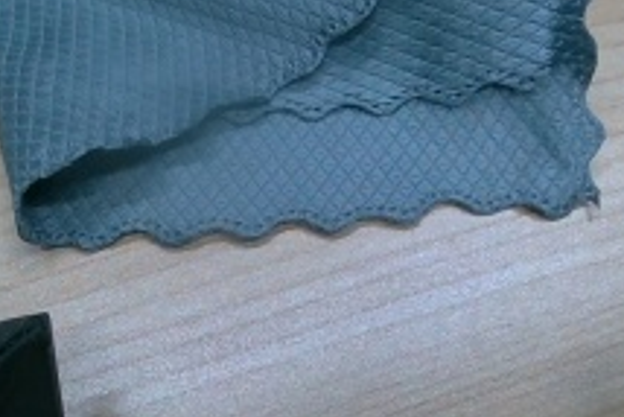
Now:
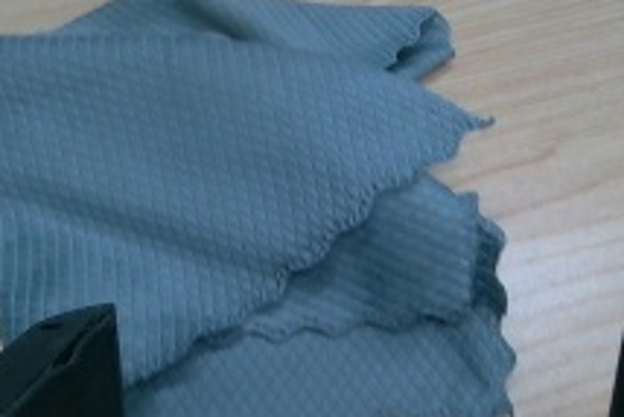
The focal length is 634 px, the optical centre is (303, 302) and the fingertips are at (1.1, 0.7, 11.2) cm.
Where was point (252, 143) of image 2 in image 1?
out of view
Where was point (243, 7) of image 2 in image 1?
out of view
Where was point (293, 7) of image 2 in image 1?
out of view
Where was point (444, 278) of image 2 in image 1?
[516, 34]
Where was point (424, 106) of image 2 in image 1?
out of view
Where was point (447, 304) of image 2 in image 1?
[519, 68]
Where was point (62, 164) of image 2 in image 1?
out of view
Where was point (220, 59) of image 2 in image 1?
out of view
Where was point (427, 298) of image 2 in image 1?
[494, 62]
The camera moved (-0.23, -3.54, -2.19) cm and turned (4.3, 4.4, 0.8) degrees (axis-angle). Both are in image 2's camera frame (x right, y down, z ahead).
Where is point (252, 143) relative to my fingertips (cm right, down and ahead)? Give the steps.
Same point in image 1: out of view, so can't triangulate
Depth by eye ~ 15.5 cm
Right of the camera = (x - centre x) * depth / focal length = (252 - 303) * 15.5 / 634 = -1.2 cm
Down from the camera = (y - centre y) * depth / focal length = (143 - 302) * 15.5 / 634 = -3.9 cm
From the fingertips = (right, down, depth) - fingertips = (-1.2, -3.9, 15.5) - (1.1, 0.7, 11.2) = (-2.3, -4.6, 4.3) cm
Between the fingers? no
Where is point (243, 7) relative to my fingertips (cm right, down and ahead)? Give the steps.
Same point in image 1: out of view, so can't triangulate
Depth by eye ~ 18.9 cm
Right of the camera = (x - centre x) * depth / focal length = (243 - 303) * 18.9 / 634 = -1.8 cm
Down from the camera = (y - centre y) * depth / focal length = (7 - 302) * 18.9 / 634 = -8.8 cm
From the fingertips = (right, down, depth) - fingertips = (-1.8, -8.8, 18.9) - (1.1, 0.7, 11.2) = (-2.9, -9.5, 7.7) cm
Between the fingers? no
